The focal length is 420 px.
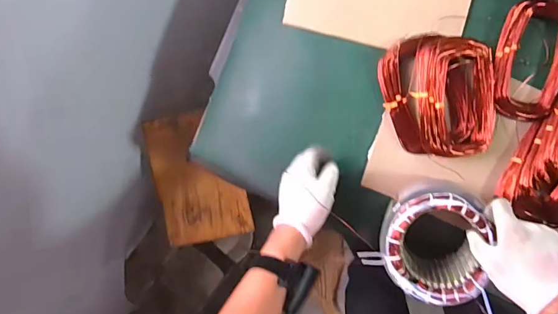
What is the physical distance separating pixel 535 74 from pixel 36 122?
951 mm

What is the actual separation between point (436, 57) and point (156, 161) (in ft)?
2.520

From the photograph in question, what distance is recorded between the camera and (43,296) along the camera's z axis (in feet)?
3.712

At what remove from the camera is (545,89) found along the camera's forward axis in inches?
22.92

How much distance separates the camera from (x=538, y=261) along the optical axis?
0.423 m

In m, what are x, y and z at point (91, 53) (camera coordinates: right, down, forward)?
(-0.392, -0.224, 0.977)

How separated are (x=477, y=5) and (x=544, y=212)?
1.126 feet

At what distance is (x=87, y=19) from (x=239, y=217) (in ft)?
1.782

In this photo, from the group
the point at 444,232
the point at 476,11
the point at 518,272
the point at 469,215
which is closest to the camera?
the point at 518,272

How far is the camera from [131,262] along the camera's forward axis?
1354 mm

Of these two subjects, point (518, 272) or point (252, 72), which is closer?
point (518, 272)

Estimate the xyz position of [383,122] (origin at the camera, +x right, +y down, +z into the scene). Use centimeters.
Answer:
(17.3, -5.5, 65.7)

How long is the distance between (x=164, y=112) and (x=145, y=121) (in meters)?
0.051

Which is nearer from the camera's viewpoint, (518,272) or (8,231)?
(518,272)

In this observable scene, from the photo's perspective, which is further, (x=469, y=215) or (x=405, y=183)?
(x=405, y=183)

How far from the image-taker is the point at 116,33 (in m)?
1.001

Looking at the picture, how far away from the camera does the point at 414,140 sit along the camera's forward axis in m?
0.633

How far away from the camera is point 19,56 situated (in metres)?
0.840

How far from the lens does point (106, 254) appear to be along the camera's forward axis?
1.264 m

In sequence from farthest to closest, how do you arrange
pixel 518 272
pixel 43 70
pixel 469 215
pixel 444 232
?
pixel 43 70 → pixel 444 232 → pixel 469 215 → pixel 518 272

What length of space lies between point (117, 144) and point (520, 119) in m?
0.954

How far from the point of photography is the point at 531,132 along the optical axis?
0.580 m

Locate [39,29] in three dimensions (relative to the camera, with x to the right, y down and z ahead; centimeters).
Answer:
(-42.9, -23.6, 85.0)
